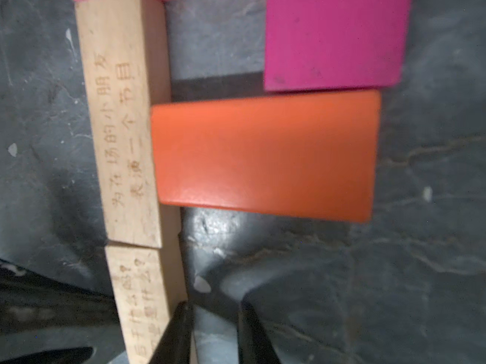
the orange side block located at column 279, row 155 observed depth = 0.064 meters
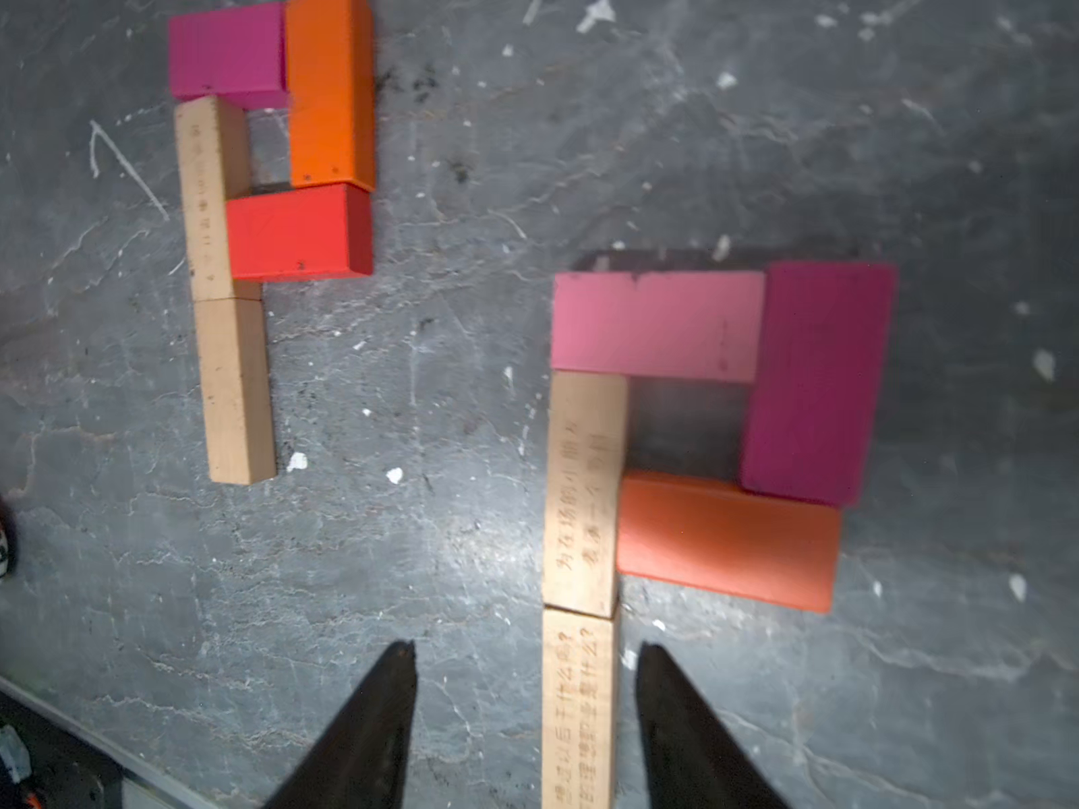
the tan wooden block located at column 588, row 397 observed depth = 0.145 meters
